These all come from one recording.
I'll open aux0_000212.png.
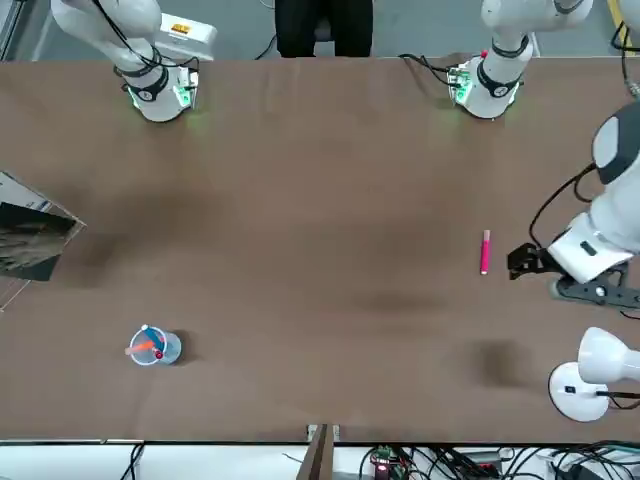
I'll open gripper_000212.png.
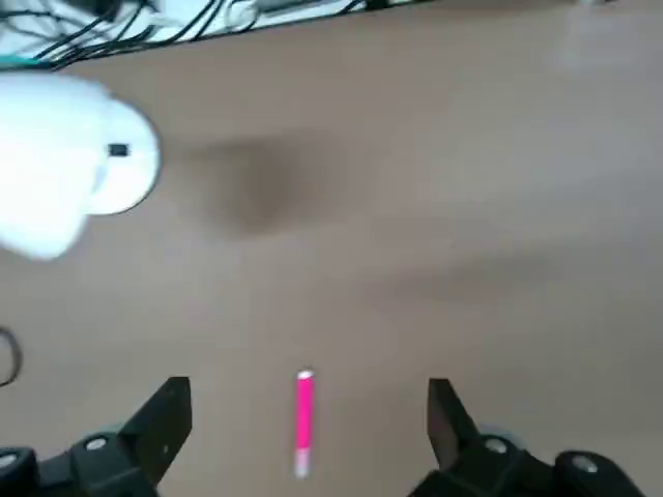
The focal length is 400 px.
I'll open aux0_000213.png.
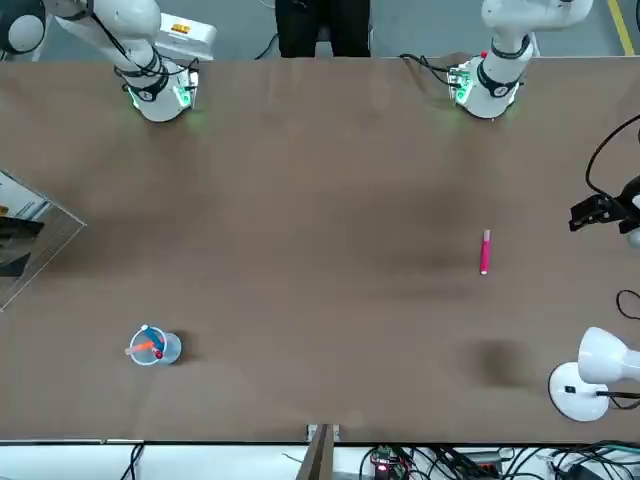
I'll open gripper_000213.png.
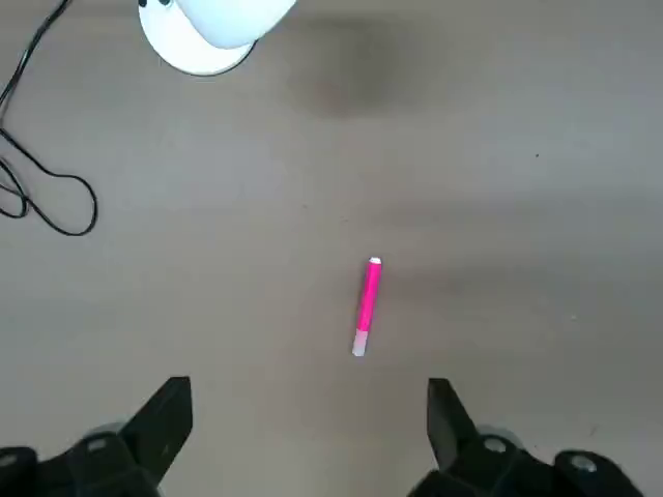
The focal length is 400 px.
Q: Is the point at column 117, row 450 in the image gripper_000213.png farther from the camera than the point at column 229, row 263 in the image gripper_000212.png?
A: No
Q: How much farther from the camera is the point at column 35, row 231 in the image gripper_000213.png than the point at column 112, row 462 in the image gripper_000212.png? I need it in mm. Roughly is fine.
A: 422 mm
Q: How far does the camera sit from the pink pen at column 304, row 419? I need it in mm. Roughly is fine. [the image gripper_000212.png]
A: 499 mm
